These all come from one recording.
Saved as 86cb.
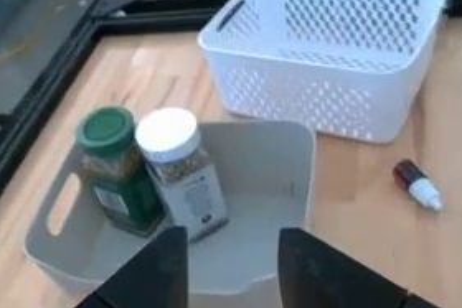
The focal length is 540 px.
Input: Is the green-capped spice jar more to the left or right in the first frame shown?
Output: Left
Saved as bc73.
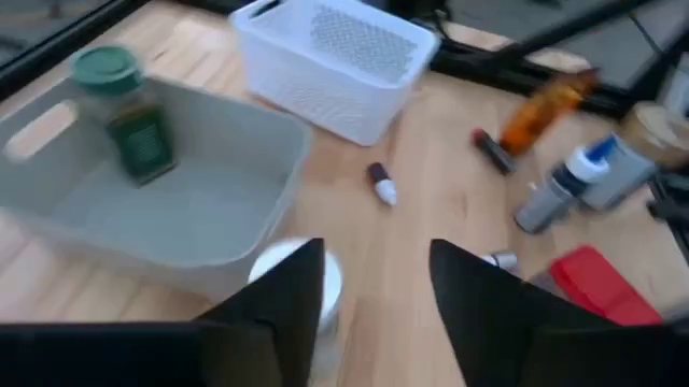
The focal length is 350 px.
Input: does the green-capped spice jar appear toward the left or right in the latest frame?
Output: Left
